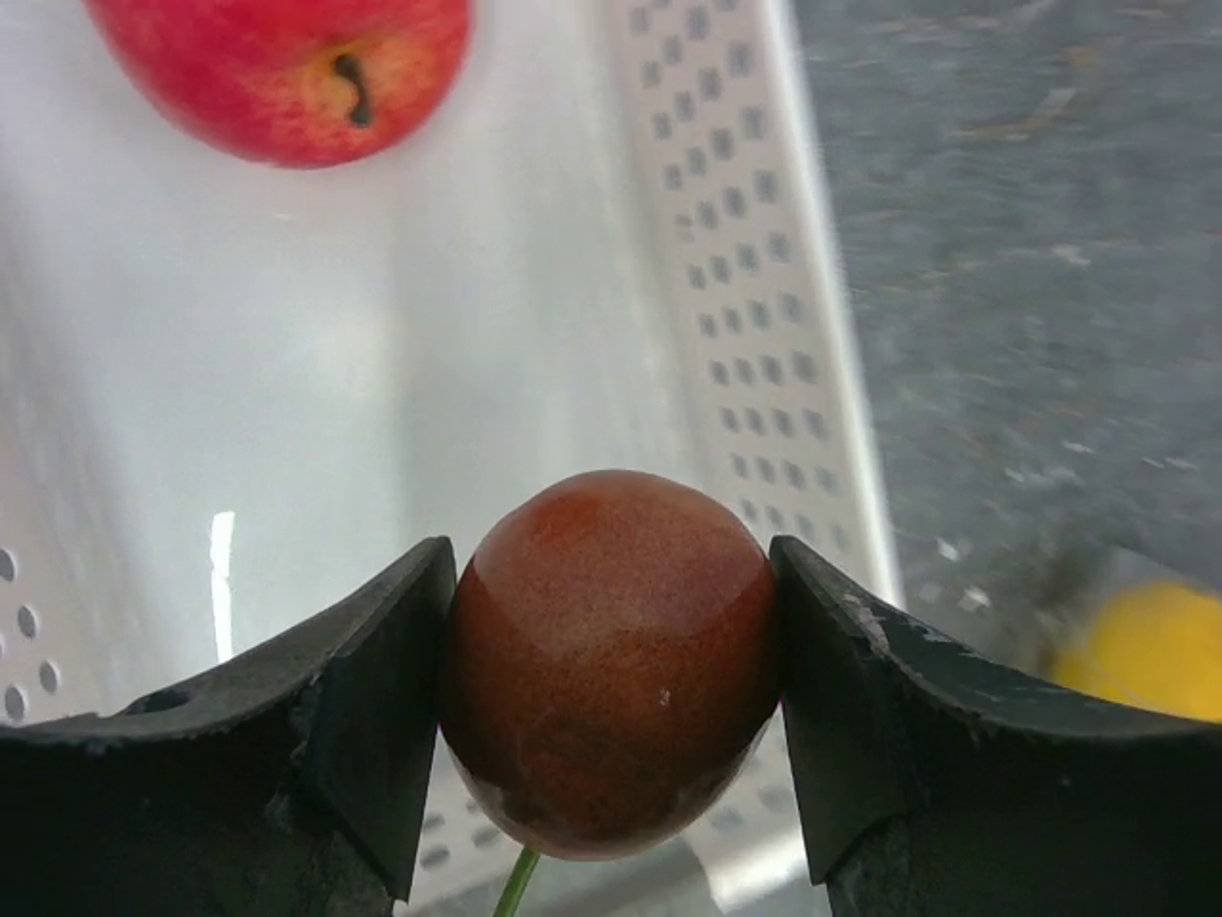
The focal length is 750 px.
Say the depth of the brownish round fruit at 611,660.
a) 9.6 inches
b) 2.8 inches
c) 6.4 inches
d) 4.2 inches
d

How far apart, point to point, are the red-pink apple at 289,65 and the brownish round fruit at 611,660?
a) 2.7 inches
b) 0.7 inches
c) 1.4 inches
d) 5.4 inches
d

Can I get the width of the brownish round fruit at 611,660?
a) 2.1 inches
b) 5.0 inches
c) 3.3 inches
d) 1.4 inches
a

what is distance of the white perforated basket at 745,287 to the camera
a) 16.8 inches
b) 7.8 inches
b

What distance separates the red-pink apple at 289,65 from the camera?
a) 3.9 inches
b) 9.3 inches
c) 2.5 inches
d) 6.0 inches
d

